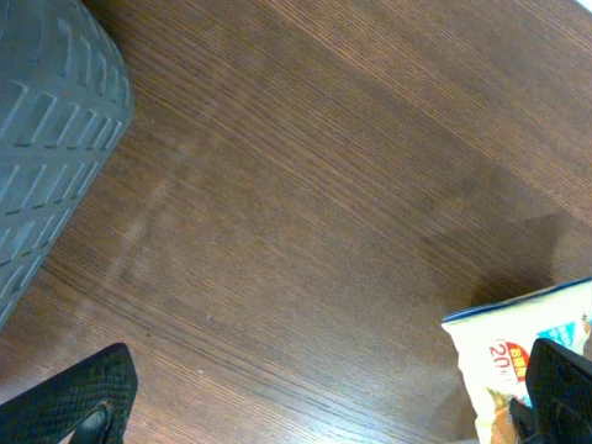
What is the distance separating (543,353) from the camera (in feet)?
0.277

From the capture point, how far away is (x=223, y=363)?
0.341 metres

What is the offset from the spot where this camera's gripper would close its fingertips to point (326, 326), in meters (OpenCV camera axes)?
(0.018, 0.055, 0.245)

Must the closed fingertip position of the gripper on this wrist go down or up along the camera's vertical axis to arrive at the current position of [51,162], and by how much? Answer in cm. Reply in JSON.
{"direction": "up", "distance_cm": 6.4}

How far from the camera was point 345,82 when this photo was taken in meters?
0.322

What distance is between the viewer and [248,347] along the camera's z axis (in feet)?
1.117

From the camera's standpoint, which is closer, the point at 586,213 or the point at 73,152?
the point at 73,152

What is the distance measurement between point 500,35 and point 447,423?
345mm

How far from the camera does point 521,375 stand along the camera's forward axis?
304 mm

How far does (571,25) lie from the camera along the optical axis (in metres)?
0.321

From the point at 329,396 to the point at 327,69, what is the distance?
0.275 m

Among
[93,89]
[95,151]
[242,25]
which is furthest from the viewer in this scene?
[242,25]

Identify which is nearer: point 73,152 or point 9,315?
point 73,152

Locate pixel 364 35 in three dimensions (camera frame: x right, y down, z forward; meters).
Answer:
(0.056, -0.151, 0.319)

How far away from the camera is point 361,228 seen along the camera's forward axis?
33.3 cm

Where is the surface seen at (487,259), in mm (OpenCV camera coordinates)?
(169, 33, 337)

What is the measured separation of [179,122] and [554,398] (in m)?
0.305

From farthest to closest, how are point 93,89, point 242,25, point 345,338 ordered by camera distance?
point 345,338 > point 242,25 > point 93,89

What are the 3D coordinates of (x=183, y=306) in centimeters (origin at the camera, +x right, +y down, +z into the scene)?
(-9.1, 6.9, 33.6)

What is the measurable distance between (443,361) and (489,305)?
6.5 centimetres

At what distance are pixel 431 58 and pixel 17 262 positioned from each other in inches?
12.79

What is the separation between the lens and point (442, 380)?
13.65 inches

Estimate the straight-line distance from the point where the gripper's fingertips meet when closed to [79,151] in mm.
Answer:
205

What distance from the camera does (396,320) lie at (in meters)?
0.341

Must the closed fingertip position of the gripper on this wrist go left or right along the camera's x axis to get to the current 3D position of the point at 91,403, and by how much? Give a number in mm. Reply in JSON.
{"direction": "left", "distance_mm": 48}

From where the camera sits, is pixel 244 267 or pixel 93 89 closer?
pixel 93 89

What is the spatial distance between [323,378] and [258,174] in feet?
0.597
